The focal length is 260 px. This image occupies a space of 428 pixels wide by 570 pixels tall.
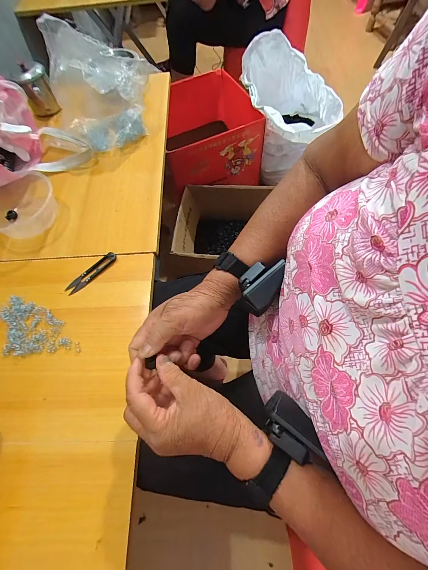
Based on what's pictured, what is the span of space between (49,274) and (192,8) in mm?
1177

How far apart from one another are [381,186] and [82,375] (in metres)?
0.43

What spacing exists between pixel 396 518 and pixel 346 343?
0.359 feet

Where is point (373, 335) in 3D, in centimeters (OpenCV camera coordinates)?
(11.3, 3.6, 18.1)

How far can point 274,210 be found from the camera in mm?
309

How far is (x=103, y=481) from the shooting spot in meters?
0.33

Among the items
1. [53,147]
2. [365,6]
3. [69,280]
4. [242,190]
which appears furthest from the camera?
[365,6]

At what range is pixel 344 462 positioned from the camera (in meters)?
0.19

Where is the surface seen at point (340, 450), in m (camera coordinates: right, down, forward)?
(0.096, 0.126, 0.195)

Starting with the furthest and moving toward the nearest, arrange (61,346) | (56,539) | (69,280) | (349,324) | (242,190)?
(242,190) > (69,280) > (61,346) > (56,539) > (349,324)

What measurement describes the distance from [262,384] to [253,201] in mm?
813

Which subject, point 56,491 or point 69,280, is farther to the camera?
point 69,280

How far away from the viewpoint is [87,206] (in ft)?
1.73

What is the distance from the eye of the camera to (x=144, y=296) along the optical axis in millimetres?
437

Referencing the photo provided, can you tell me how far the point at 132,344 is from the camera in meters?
0.30

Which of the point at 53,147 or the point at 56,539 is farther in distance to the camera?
the point at 53,147

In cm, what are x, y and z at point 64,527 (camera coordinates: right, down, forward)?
(-18.3, 29.7, 31.3)

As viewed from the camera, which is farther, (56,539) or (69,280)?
(69,280)

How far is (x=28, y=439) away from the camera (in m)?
0.36

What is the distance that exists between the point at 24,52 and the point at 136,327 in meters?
1.26

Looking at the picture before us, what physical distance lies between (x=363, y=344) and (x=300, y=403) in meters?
0.12

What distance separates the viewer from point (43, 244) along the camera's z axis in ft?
1.61

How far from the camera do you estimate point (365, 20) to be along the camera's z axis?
1.72 metres
